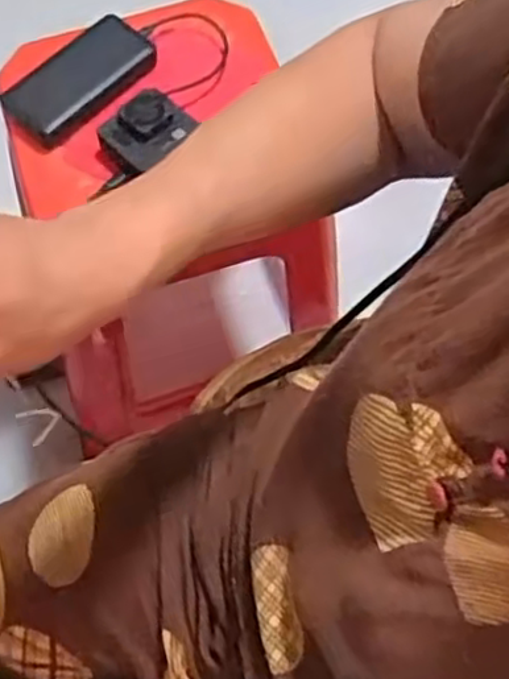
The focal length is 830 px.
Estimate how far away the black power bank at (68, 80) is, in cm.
83.8
